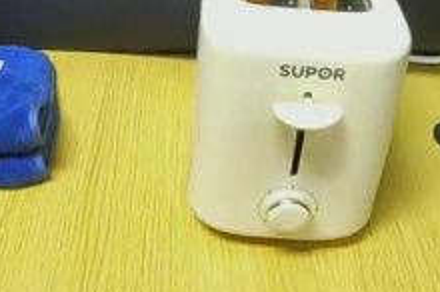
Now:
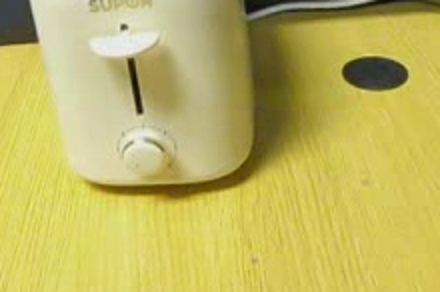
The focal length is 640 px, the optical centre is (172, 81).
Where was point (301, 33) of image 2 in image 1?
hidden
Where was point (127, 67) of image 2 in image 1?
[297, 132]
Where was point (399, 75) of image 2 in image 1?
out of view
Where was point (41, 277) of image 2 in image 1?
out of view
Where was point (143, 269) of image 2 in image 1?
out of view
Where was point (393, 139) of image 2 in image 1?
out of view
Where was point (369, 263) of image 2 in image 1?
out of view
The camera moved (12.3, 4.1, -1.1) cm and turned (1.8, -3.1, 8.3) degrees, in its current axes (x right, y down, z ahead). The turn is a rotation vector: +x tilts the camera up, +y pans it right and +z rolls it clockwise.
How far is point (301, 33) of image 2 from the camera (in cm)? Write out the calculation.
Same point in image 1: hidden, so can't triangulate
Depth ≈ 61.8 cm
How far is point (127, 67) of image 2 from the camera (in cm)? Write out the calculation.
Same point in image 1: (297, 132)
Lens distortion: too large to triangulate
Depth ≈ 37.3 cm
